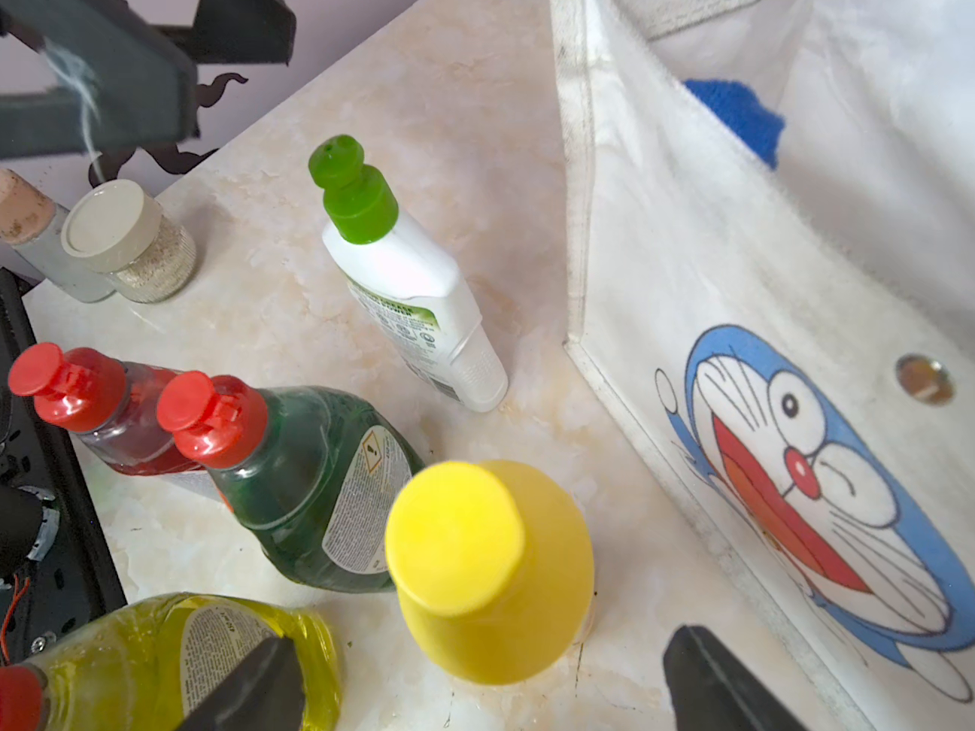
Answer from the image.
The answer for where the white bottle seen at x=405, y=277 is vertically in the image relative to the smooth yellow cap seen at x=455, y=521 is up.
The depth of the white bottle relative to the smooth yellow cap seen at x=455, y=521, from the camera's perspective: farther.
